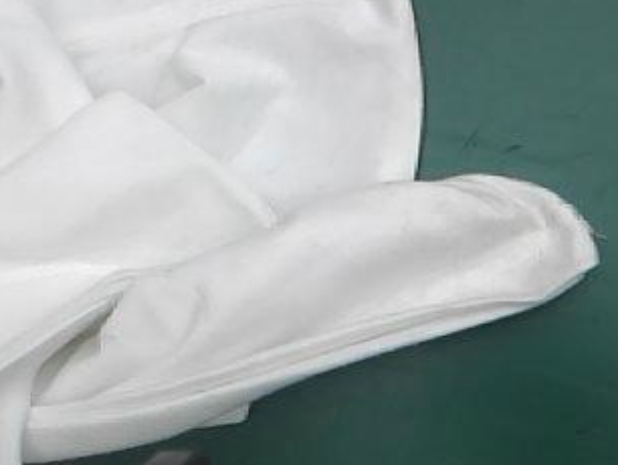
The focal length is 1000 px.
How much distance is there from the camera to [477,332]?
30.3cm

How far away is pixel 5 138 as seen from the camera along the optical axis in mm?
339

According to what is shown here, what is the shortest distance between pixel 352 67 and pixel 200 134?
53mm

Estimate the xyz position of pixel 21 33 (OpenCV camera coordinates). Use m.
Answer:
(-0.093, -0.065, 0.342)

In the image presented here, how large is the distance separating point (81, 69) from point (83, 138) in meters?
0.023

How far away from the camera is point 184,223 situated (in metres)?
0.321

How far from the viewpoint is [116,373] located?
291 millimetres

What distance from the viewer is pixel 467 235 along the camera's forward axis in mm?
299

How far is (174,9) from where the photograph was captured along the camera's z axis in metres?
0.331

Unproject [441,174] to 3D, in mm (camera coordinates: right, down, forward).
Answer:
(41, -18, 309)

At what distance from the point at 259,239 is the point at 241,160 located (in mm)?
35

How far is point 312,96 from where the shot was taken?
317 millimetres

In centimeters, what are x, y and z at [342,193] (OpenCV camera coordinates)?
(1.0, -1.2, 30.8)

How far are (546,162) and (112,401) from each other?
14.6cm

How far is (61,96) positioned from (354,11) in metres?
0.099

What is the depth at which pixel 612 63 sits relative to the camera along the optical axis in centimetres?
29.9

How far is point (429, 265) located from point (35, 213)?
5.07 inches

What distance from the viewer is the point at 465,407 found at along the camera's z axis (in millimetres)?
302
